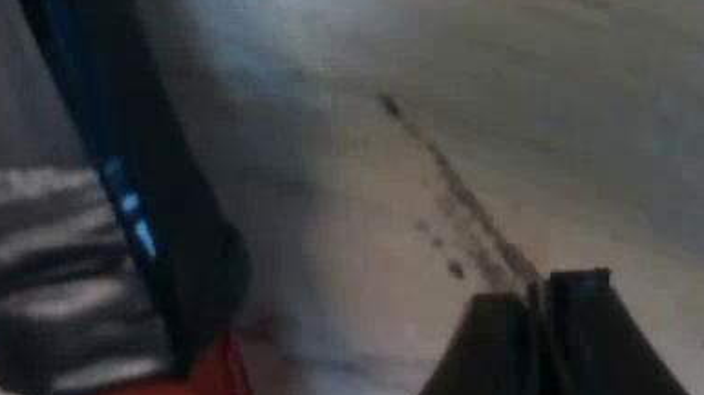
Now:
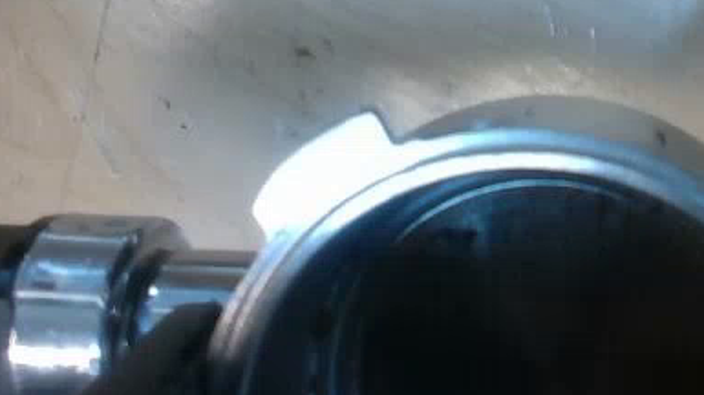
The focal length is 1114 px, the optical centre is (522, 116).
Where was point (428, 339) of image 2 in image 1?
out of view
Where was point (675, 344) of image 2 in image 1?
out of view
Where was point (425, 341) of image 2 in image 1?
out of view
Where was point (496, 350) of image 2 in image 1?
out of view
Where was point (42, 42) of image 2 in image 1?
out of view
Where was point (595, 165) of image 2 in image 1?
out of view
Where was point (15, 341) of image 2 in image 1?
out of view
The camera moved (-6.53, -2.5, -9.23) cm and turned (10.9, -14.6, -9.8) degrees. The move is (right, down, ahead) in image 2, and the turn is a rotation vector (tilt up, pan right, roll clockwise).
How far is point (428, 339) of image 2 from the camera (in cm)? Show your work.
Match in image 1: out of view, so can't triangulate
Depth ≈ 11.9 cm
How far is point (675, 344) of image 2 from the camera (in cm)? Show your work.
Match in image 1: out of view, so can't triangulate
Depth ≈ 11.8 cm
